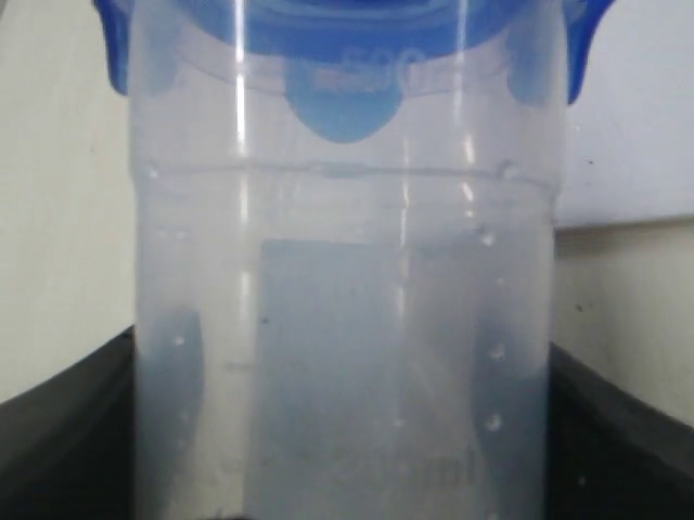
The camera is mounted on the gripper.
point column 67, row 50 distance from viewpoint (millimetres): 378
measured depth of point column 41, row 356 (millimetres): 264
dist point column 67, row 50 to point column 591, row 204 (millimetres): 360
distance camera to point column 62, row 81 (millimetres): 362
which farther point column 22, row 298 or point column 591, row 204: point column 22, row 298
